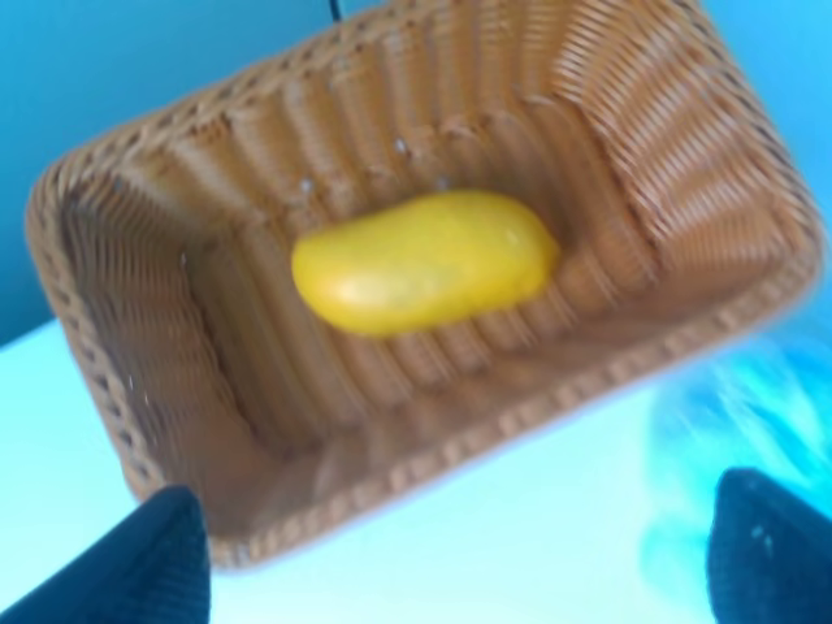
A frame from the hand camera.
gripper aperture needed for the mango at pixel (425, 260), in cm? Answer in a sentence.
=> The mango at pixel (425, 260) measures 6.3 cm across.
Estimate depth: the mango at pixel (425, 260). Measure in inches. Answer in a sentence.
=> Along the camera's viewing axis, the mango at pixel (425, 260) is 14.9 in out.
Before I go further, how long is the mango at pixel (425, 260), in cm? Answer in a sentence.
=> Physically, the mango at pixel (425, 260) is about 12.6 cm in length.
